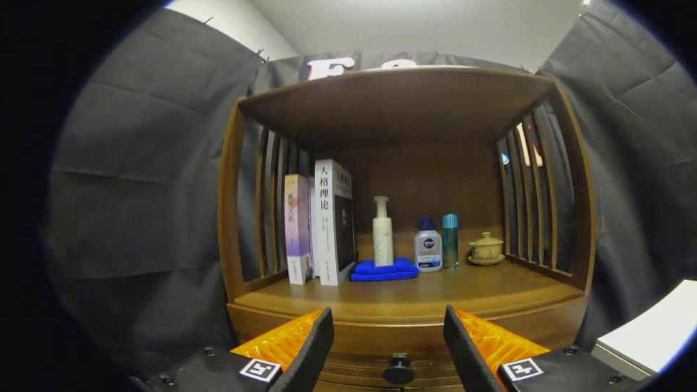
the spot at pixel 400,100 / the spot at pixel 326,299 distance (inches):
15.9
d(the spot at pixel 420,326, the spot at pixel 354,273) (inches):
8.6
Euclidean distance the spot at pixel 382,289 to the spot at pixel 528,246 (inches):
12.6
camera-to-spot at pixel 528,246 distance (inches):
14.5
the spot at pixel 353,240 camera range (inches):
21.9
